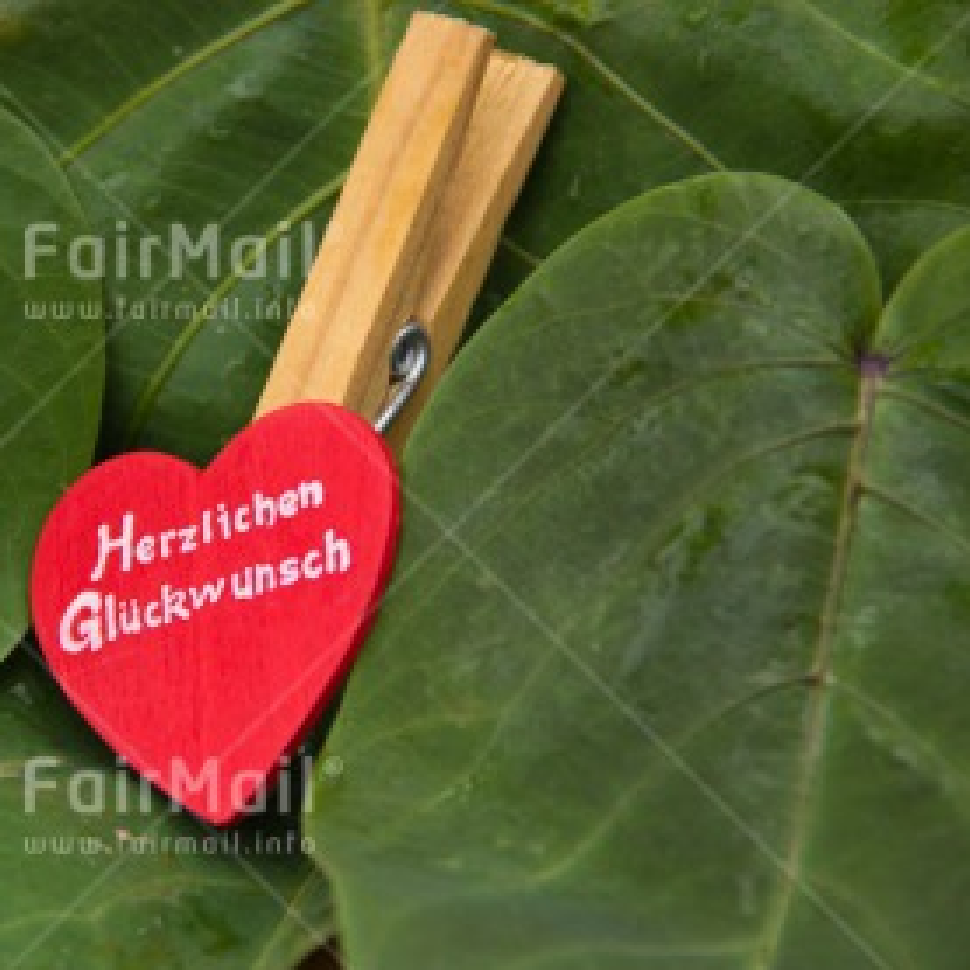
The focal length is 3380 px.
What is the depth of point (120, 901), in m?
0.26
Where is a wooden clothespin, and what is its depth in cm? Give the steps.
Pixel: (306, 477)
Edge pixels: (131, 765), (502, 57)
Size in the image = sqrt((502 - 131)^2 + (765 - 57)^2) = 799 px
Actual size: about 6.2 cm
Distance from the camera = focal length * actual size / size in the image = 3380 * 6.2 / 799 = 26.2 cm
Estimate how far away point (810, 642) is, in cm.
24.2
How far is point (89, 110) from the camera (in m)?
0.28
